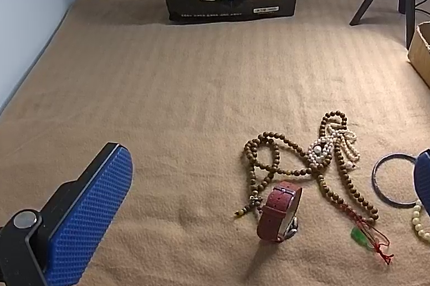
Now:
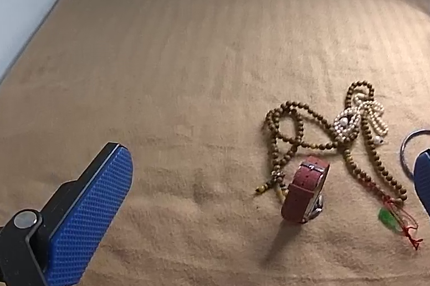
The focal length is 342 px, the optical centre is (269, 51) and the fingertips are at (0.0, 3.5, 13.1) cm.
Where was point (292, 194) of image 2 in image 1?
[266, 215]
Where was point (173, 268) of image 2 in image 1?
[160, 284]
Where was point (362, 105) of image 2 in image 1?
[335, 134]
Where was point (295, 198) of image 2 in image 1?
[268, 219]
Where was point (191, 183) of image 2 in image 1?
[176, 208]
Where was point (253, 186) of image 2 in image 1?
[233, 210]
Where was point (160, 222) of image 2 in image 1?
[149, 243]
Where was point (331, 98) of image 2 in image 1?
[306, 129]
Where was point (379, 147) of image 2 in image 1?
[351, 172]
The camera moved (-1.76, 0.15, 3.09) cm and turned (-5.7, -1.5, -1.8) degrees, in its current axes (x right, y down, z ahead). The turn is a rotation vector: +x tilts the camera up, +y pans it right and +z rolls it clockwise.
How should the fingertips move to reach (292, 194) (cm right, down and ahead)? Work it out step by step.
Match in image 1: (266, 215)
Lens distortion: too large to triangulate
Estimated depth ≈ 24.6 cm
Right of the camera ≈ 1.8 cm
Down from the camera ≈ 11.0 cm
Offset = (right, down, depth) - fingertips = (1.8, 11.0, 24.6) - (0.0, 3.5, 13.1) = (1.8, 7.5, 11.5) cm
Between the fingers? no
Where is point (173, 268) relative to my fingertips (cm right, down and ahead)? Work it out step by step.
Match in image 1: (160, 284)
Lens distortion: too large to triangulate
Estimated depth ≈ 23.3 cm
Right of the camera ≈ -8.0 cm
Down from the camera ≈ 18.1 cm
Offset = (right, down, depth) - fingertips = (-8.0, 18.1, 23.3) - (0.0, 3.5, 13.1) = (-8.0, 14.6, 10.2) cm
Between the fingers? no
